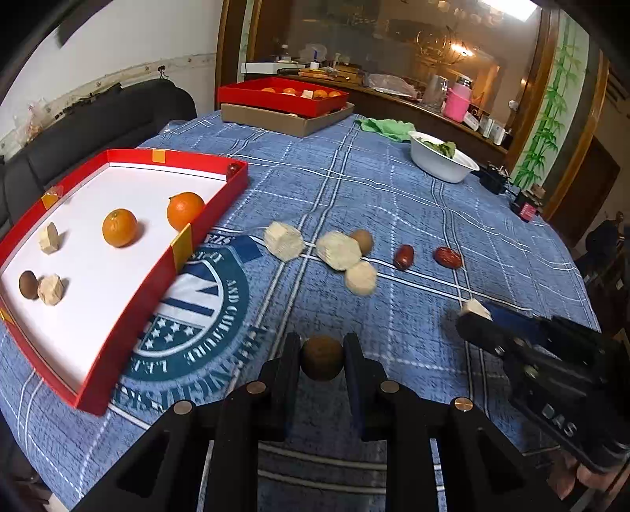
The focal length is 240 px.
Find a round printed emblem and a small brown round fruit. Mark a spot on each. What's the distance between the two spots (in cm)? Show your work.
Round printed emblem: pixel (197, 311), depth ~ 14.4 cm
Small brown round fruit: pixel (322, 357), depth ~ 10.4 cm
Difference across the image ~ 8.1 cm
Depth difference = 14.4 - 10.4 = 4.0 cm
Straight-line distance = sqrt(difference across the image**2 + depth difference**2) = sqrt(8.1**2 + 4.0**2) = 9.0 cm
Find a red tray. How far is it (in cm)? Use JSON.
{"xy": [202, 230], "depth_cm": 17.8}
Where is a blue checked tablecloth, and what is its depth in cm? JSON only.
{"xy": [394, 189], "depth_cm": 29.4}
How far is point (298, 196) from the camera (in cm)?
24.7
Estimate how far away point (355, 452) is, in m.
0.103
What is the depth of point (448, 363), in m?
0.146
